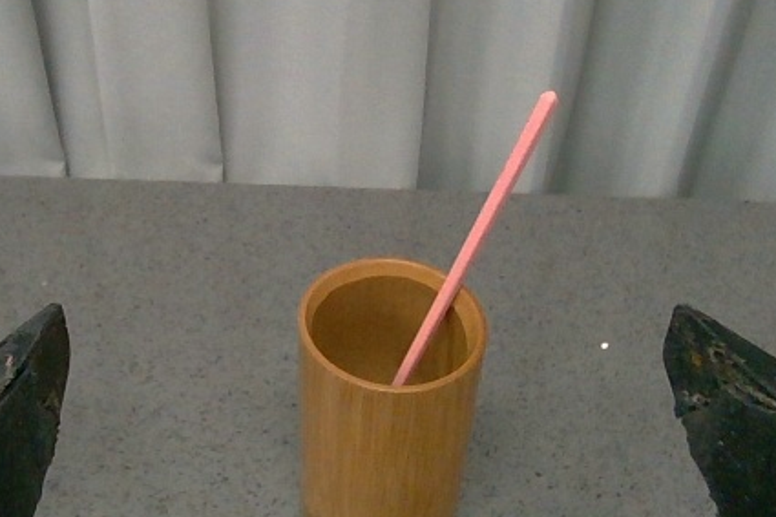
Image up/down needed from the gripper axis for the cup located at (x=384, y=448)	Down
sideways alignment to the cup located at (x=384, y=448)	Right by 2.9 centimetres
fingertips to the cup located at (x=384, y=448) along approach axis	12.4 centimetres
